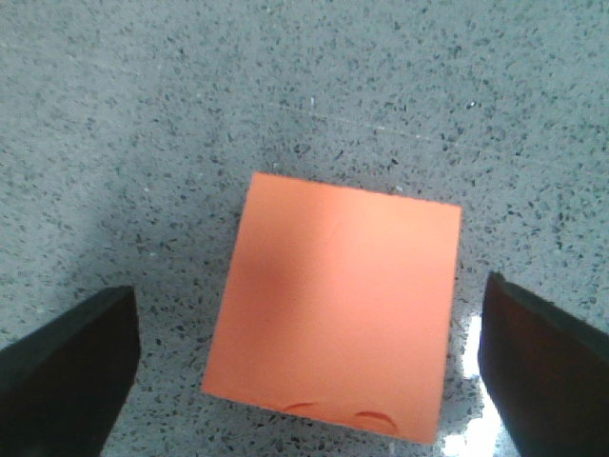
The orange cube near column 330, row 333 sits 12.1 centimeters from the camera.
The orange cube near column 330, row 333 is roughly 5.9 centimeters across.
